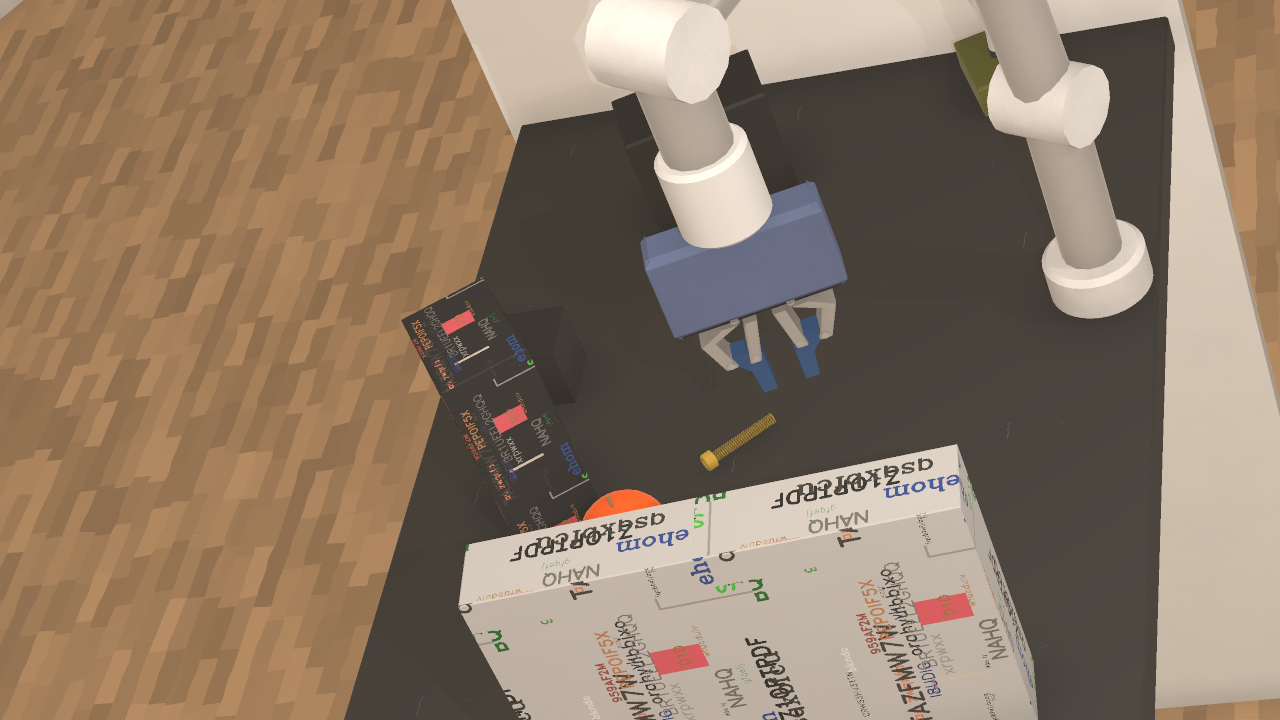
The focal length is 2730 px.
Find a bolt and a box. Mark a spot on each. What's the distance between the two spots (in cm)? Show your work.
Bolt: at (735, 442), depth ≈ 183.7 cm
Box: at (501, 409), depth ≈ 175.1 cm
Offset across the image ≈ 15.5 cm
Depth offset = 183.7 − 175.1 = 8.6 cm
Straight-line distance = √(offset across the image² + depth offset²) = √(15.5² + 8.6²) = 17.7 cm
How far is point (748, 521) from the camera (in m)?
1.516
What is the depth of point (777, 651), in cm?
155.6
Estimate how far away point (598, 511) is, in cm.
176.2
